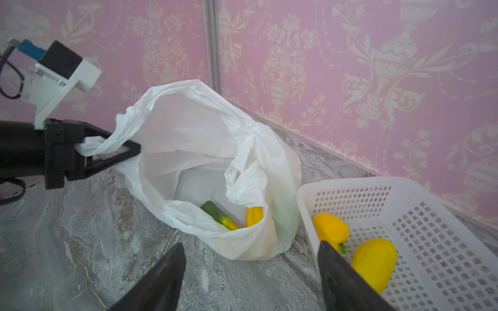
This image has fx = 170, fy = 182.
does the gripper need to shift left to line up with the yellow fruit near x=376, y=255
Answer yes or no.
no
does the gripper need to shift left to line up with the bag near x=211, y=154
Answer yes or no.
yes
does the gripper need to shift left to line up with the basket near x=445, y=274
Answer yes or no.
no
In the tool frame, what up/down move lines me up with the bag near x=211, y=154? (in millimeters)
104 mm down
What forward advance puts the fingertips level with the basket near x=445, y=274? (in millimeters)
approx. 111 mm
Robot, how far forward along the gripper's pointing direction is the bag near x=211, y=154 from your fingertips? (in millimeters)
approx. 302 mm
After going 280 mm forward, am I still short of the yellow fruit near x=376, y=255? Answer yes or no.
no
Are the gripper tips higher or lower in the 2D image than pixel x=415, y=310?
higher
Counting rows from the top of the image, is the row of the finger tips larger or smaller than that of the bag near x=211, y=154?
larger
